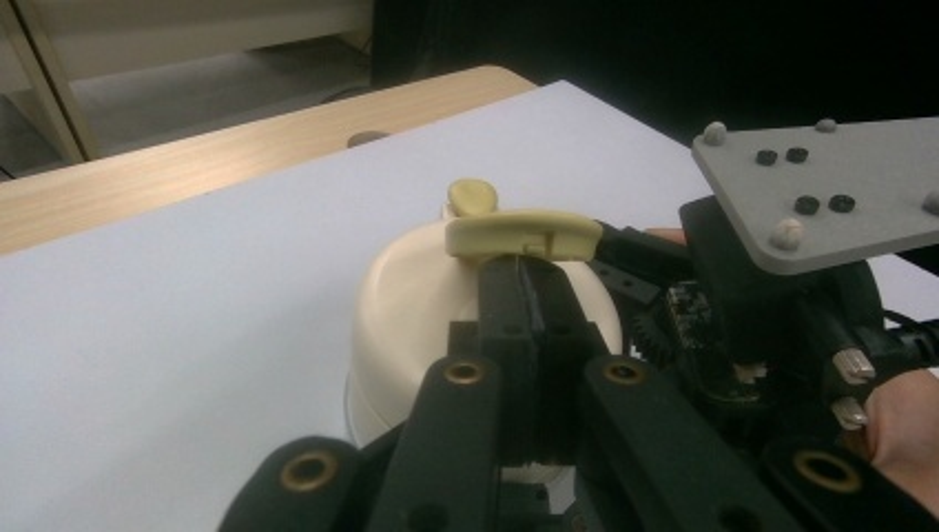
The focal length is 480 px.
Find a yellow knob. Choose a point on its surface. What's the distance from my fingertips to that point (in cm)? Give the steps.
Where the fingertips would meet: pixel (510, 298), depth ≈ 11.4 cm
Yellow knob: pixel (472, 198), depth ≈ 17.3 cm
Forward = object depth - fingertip depth = 17.3 - 11.4 = 5.9 cm
Right of the fingertips ≈ -0.8 cm
Down from the fingertips ≈ -3.2 cm
Straight-line distance = sqrt(forward^2 + right^2 + down^2) = sqrt(5.9^2 + (-0.8)^2 + (-3.2)^2) = 6.8 cm
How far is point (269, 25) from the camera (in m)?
1.429
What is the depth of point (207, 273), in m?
0.269
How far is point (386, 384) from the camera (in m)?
0.101
